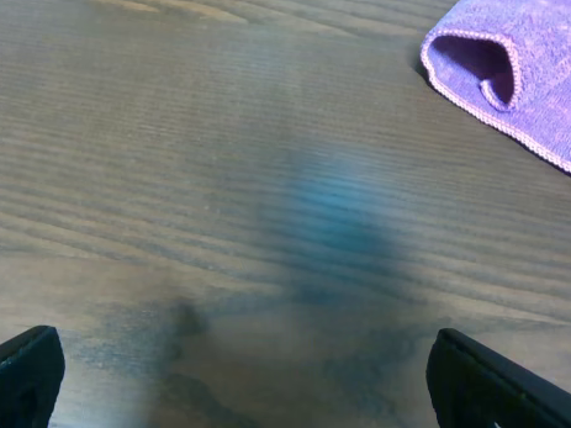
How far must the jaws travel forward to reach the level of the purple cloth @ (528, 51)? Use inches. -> The along-axis distance from the fingertips to the purple cloth @ (528, 51) works out to 6.3 inches.
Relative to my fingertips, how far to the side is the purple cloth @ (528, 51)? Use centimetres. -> Measured sideways from the fingers, the position of the purple cloth @ (528, 51) is 15.6 centimetres right.
